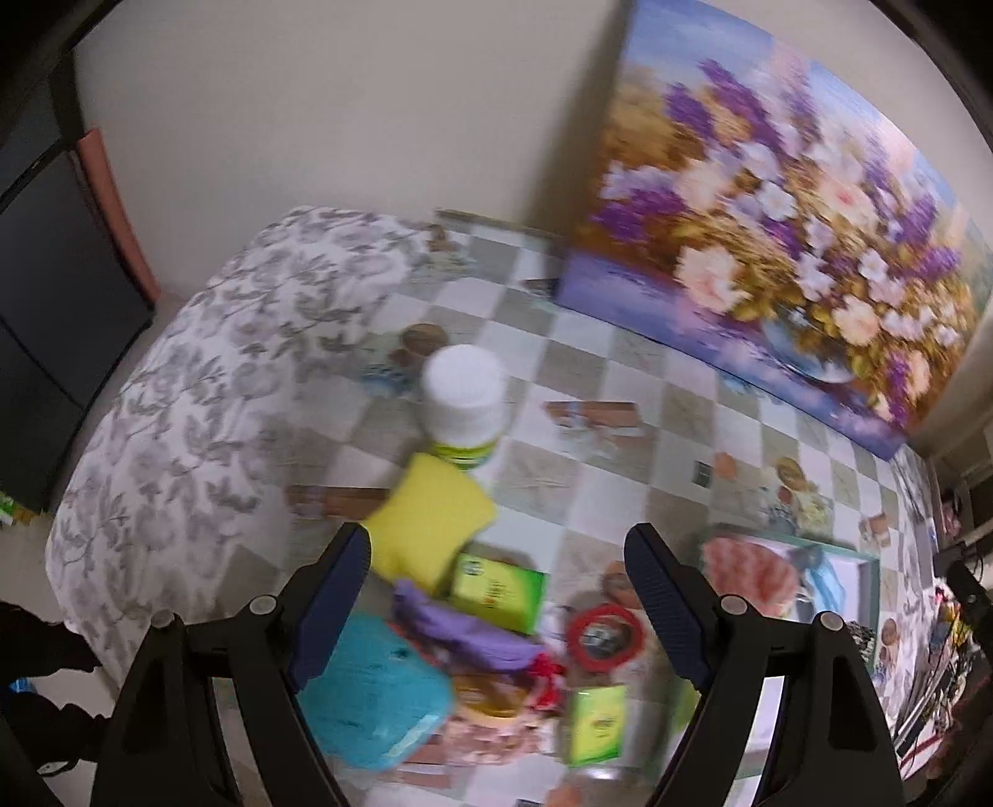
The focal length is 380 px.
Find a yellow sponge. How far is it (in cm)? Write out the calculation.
Location: (435, 508)
Edges: (389, 499), (458, 551)
Size in the image = sqrt((458 - 389)^2 + (551 - 499)^2) = 86 px
Real size ≈ 6.2 cm
Distance = focal length * real size / size in the image = 380 * 6.2 / 86 = 27.4 cm
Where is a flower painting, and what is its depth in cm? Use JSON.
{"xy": [763, 228], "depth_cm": 27.3}
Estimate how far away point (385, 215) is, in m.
0.494
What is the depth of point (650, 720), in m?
0.219
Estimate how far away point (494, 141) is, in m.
0.374
